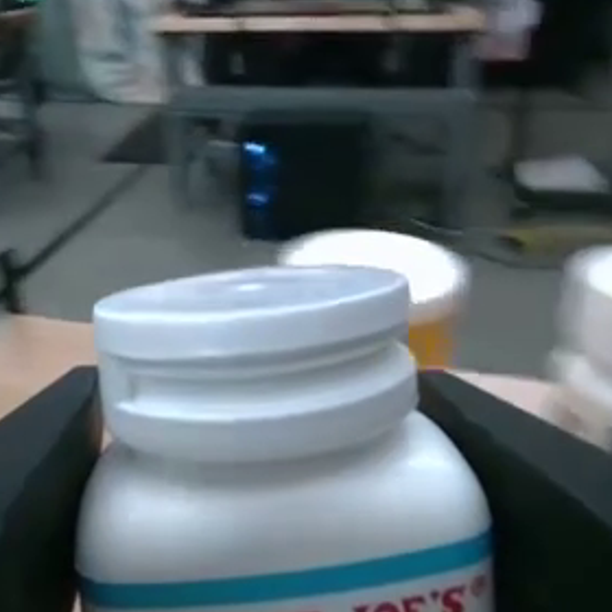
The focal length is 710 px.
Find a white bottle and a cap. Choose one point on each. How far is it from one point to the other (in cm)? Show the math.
White bottle: at (261, 519), depth ≈ 7.2 cm
Cap: at (254, 326), depth ≈ 7.3 cm
Difference across the image ≈ 2.0 cm
Depth difference = 7.3 - 7.2 = 0.1 cm
Straight-line distance = √(difference across the image² + depth difference²) = √(2.0² + 0.1²) = 2.0 cm
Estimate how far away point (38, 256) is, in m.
2.806
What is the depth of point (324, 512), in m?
0.072
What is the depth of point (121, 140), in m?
3.995
